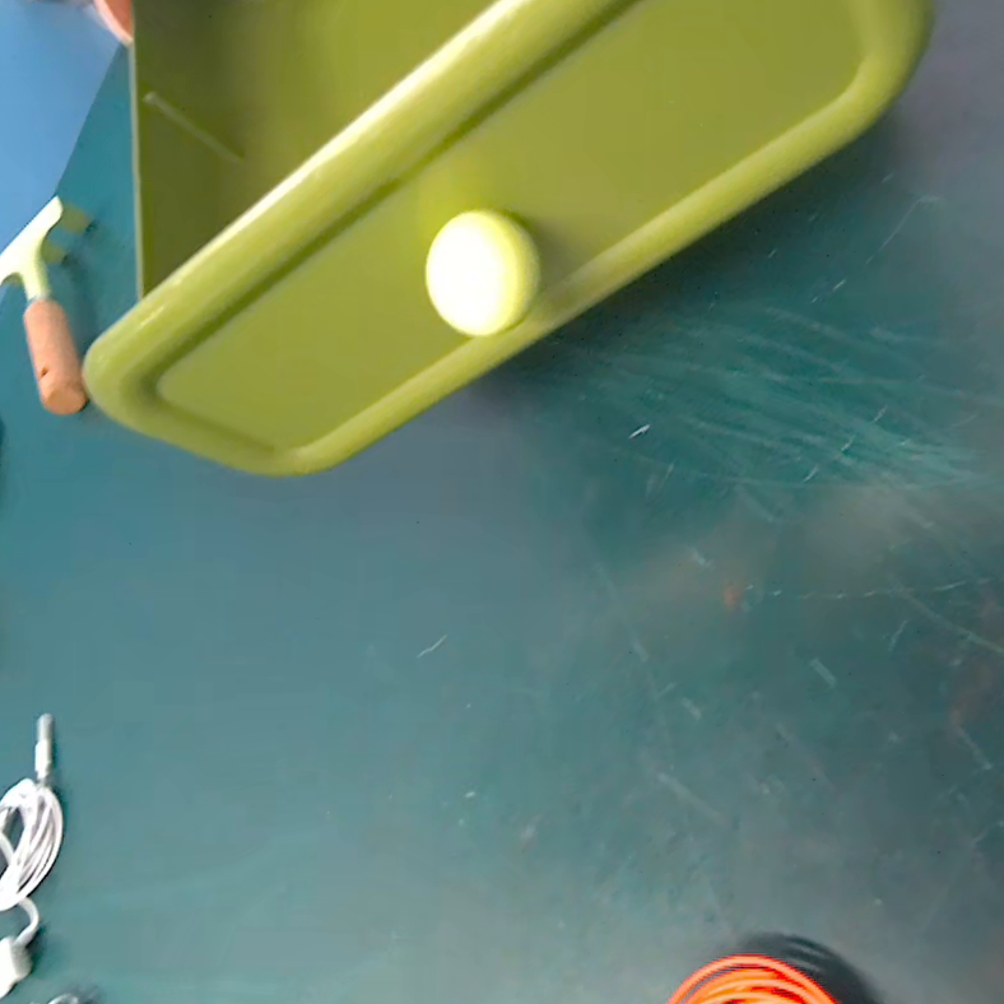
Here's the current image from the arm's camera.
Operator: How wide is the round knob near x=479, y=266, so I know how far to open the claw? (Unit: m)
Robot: Somewhere near 0.024 m.
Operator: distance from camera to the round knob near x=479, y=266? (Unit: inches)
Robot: 7.1 in, roughly.
